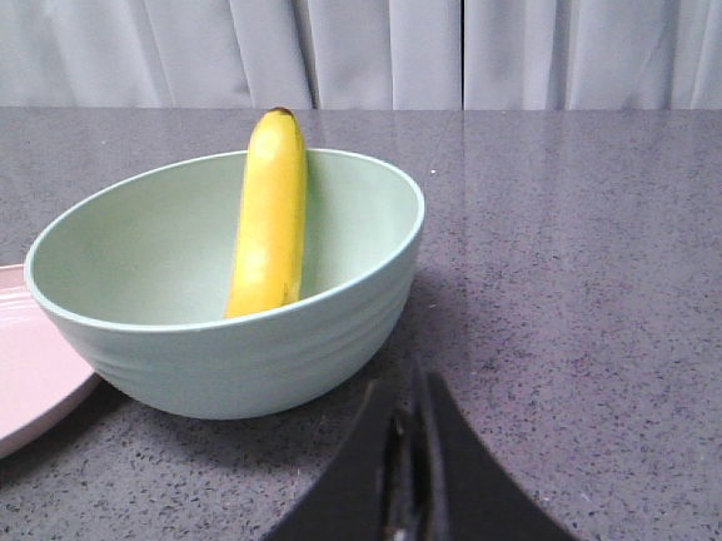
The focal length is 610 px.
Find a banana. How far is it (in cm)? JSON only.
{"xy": [269, 221], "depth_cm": 35.4}
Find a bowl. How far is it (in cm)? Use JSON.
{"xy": [238, 368], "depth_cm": 25.9}
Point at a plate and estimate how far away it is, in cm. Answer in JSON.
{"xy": [31, 385], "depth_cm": 36.3}
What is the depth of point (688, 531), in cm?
26.0
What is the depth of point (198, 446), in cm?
31.8
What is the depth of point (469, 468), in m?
0.081
